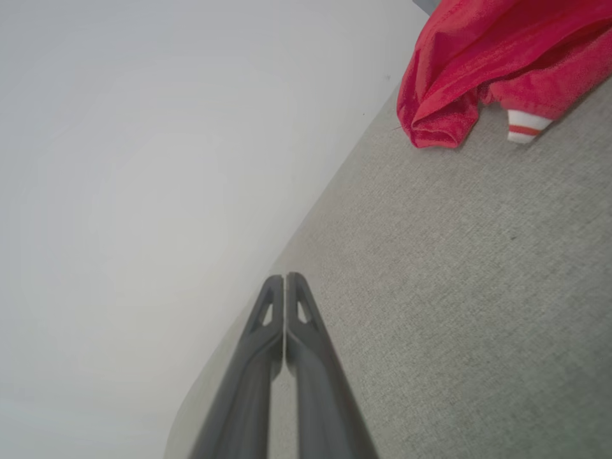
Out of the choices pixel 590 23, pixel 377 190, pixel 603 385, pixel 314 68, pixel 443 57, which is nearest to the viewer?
pixel 603 385

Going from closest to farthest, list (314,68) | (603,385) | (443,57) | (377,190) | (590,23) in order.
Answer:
1. (603,385)
2. (590,23)
3. (443,57)
4. (377,190)
5. (314,68)

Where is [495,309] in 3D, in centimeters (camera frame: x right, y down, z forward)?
(9.5, 4.0, 16.6)

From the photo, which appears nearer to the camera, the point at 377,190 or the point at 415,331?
the point at 415,331

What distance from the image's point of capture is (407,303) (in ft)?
0.693

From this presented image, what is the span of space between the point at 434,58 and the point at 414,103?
0.121 ft

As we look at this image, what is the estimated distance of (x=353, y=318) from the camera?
0.250 meters

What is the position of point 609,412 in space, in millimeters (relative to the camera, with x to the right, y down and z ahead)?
(112, 68, 118)

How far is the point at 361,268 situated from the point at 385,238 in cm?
3.2

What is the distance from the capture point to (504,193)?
0.611 ft

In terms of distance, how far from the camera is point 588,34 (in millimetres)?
157

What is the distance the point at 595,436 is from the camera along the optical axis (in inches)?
4.70

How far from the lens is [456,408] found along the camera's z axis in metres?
0.162

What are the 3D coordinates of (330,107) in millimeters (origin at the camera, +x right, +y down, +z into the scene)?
(39, -193, 499)

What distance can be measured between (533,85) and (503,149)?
4.0cm

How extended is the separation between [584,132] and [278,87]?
1.300ft

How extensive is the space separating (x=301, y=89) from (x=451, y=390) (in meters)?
0.437

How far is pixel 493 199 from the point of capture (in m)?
0.190

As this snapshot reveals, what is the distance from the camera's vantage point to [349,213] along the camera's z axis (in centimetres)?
32.8

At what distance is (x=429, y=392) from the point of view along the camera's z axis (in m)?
0.177

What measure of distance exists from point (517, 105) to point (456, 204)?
0.211ft

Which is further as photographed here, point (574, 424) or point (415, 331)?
point (415, 331)

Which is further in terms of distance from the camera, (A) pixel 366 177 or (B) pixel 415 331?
(A) pixel 366 177
